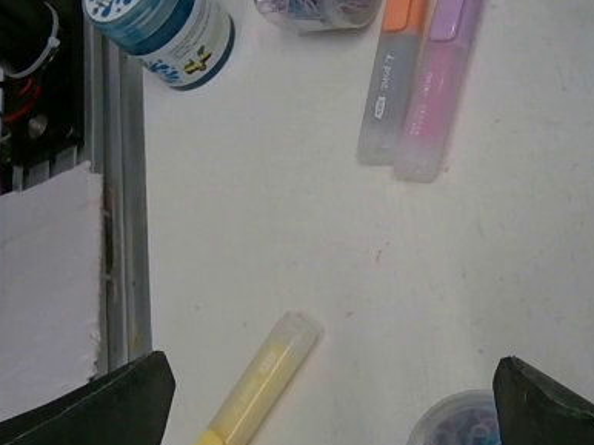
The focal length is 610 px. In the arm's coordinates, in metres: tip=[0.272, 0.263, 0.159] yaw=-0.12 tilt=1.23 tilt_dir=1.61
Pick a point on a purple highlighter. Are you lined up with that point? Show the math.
Purple highlighter: at (427, 130)
Where the gripper would land, going straight down: (440, 415)
Offset right in the image ≈ -0.010 m
Offset up in the image ≈ 0.148 m
Image right, in the arm's axes = (cos(yaw), sin(yaw)) = (cos(-0.12), sin(-0.12)) = (0.993, -0.120)
Image up, in the arm's axes = (-sin(yaw), cos(yaw)) = (0.120, 0.993)
Move = offset right * image right + offset up * image up = -0.010 * (0.993, -0.120) + 0.148 * (0.120, 0.993) = (0.008, 0.148) m
Target = tip + move = (0.272, 0.263) + (0.008, 0.148) = (0.280, 0.411) m
Distance to move = sqrt(0.008^2 + 0.148^2) = 0.148 m
Lined up (within 0.02 m)? 0.148 >= 0.02, so no
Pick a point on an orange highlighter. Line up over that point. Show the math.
Orange highlighter: at (403, 26)
Where the gripper would land, going straight down: (440, 415)
Offset right in the image ≈ -0.019 m
Offset up in the image ≈ 0.211 m
Image right, in the arm's axes = (cos(yaw), sin(yaw)) = (cos(-0.12), sin(-0.12)) = (0.993, -0.120)
Image up, in the arm's axes = (-sin(yaw), cos(yaw)) = (0.120, 0.993)
Move = offset right * image right + offset up * image up = -0.019 * (0.993, -0.120) + 0.211 * (0.120, 0.993) = (0.006, 0.212) m
Target = tip + move = (0.272, 0.263) + (0.006, 0.212) = (0.278, 0.475) m
Distance to move = sqrt(0.006^2 + 0.212^2) = 0.212 m
Lined up already (within 0.02 m)? 0.212 >= 0.02, so no
